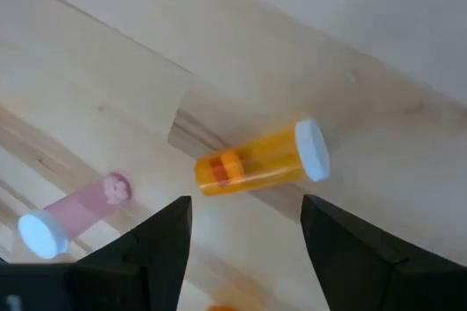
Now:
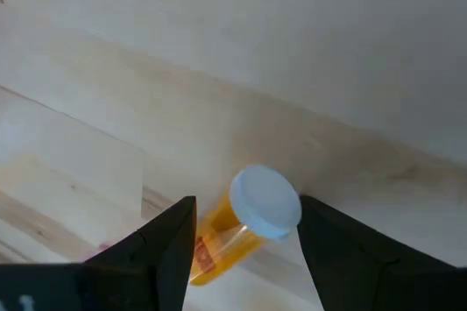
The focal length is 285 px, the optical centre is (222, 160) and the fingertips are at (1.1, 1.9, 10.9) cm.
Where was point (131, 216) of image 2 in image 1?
[156, 143]
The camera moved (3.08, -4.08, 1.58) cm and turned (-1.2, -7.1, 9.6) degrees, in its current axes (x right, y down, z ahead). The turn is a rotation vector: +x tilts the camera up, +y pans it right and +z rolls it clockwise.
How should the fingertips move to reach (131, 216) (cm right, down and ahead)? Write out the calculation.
Same point in image 1: (156, 143)
Lens distortion: small
Corrected for the turn = (156, 143) rotated by (1.2, 7.1, -9.6) degrees = (190, 146)
Shift in y = 146 − 216 = -70 px
Pixels from centre = 146 − 160 = -14 px
Depth = (focal length × move down − pixels from centre × move ahead) ÷ shift = (285 × (-4.08) − (-14) × 1.58) ÷ (-70) = (-1162.8 − (-22.12)) ÷ (-70) = -1140.68 ÷ (-70) = 16.3 cm
Right of the camera = (x − centre x) × depth ÷ focal length = (131 − 222) × 16.3 ÷ 285 = -5.2 cm
Down from the camera = (y − centre y) × depth ÷ focal length = (216 − 160) × 16.3 ÷ 285 = 3.2 cm
Offset = (right, down, depth) − fingertips = (-5.2, 3.2, 16.3) − (1.1, 1.9, 10.9) = (-6.3, 1.3, 5.4) cm
Between the fingers? no
